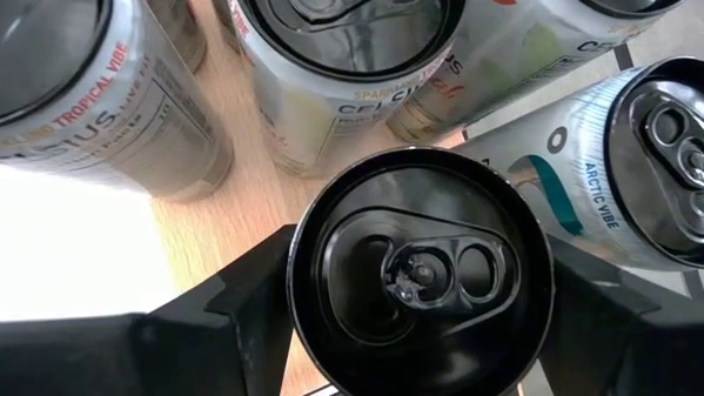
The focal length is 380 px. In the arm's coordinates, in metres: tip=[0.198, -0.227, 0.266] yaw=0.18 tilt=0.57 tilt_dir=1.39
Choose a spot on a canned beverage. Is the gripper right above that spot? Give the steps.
Canned beverage: pixel (420, 272)
Where the gripper would land: (401, 249)
Error right in the picture ≈ -0.006 m (as if seen from straight overhead; perspective puts the point's pixel right of the landing spot)
Error up in the picture ≈ -0.004 m
Picture right, in the arm's axes = (cos(yaw), sin(yaw)) = (cos(0.18), sin(0.18)) = (0.984, 0.179)
Picture up, in the arm's axes = (-sin(yaw), cos(yaw)) = (-0.179, 0.984)
Move = error right × picture right + error up × picture up = -0.006 × (0.984, 0.179) + (-0.004) × (-0.179, 0.984) = (-0.005, -0.005) m
Goal = tip + move = (0.198, -0.227) + (-0.005, -0.005) = (0.193, -0.232) m
Distance to move = √((-0.005)² + (-0.005)²) = 0.007 m
Lined up (within 0.02 m)? 0.007 < 0.02, so yes
